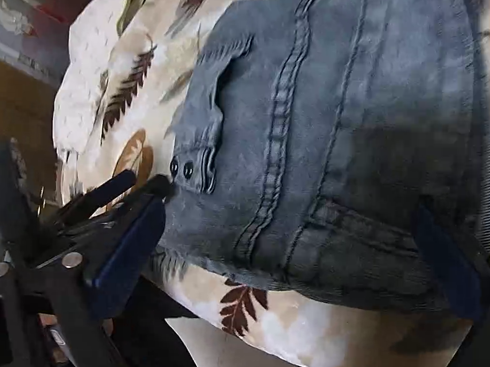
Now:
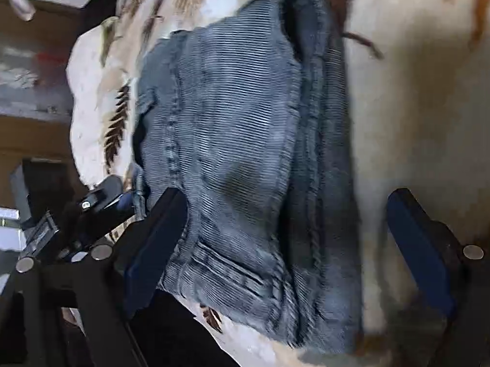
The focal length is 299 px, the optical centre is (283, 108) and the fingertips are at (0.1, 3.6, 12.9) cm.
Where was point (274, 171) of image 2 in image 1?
[451, 117]
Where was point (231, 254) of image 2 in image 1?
[375, 213]
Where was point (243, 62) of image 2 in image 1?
[412, 22]
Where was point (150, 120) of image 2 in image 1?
[245, 65]
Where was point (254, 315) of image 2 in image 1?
[407, 283]
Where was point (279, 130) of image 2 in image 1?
[455, 84]
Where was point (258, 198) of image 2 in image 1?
[431, 144]
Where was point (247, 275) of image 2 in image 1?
[405, 234]
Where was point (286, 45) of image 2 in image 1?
[464, 20]
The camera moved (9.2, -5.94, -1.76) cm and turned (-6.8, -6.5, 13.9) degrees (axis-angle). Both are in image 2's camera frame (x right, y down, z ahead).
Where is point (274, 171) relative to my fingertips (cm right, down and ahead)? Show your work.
Same point in image 1: (451, 117)
Lens distortion: too large to triangulate
Depth ≈ 13.1 cm
Right of the camera = (x - centre x) * depth / focal length = (274 - 283) * 13.1 / 299 = -0.4 cm
Down from the camera = (y - centre y) * depth / focal length = (171 - 108) * 13.1 / 299 = 2.8 cm
Offset = (right, down, depth) - fingertips = (-0.4, 2.8, 13.1) - (0.1, 3.6, 12.9) = (-0.5, -0.8, 0.2) cm
If I closed now, would that point be between the fingertips? yes
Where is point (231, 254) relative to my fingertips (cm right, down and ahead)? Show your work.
Same point in image 1: (375, 213)
Lens distortion: significant, but it mostly cancels in the depth
Corrected for the turn = (375, 213) rotated by (6.8, 6.5, -13.9) degrees = (429, 149)
Shift in x = 429 - 231 = 198 px
Pixels from centre = 429 - 283 = 146 px
Depth = (focal length * move right - pixels from centre * move ahead) / shift = (299 * 9.2 - 146 * (-1.76)) / 198 = (2750.8 - (-256.96)) / 198 = 3007.76 / 198 = 15.2 cm
Right of the camera ≈ -2.9 cm
Down from the camera ≈ 8.2 cm
Offset = (right, down, depth) - fingertips = (-2.9, 8.2, 15.2) - (0.1, 3.6, 12.9) = (-3.0, 4.6, 2.3) cm
If I closed now, would that point be between the fingertips? no
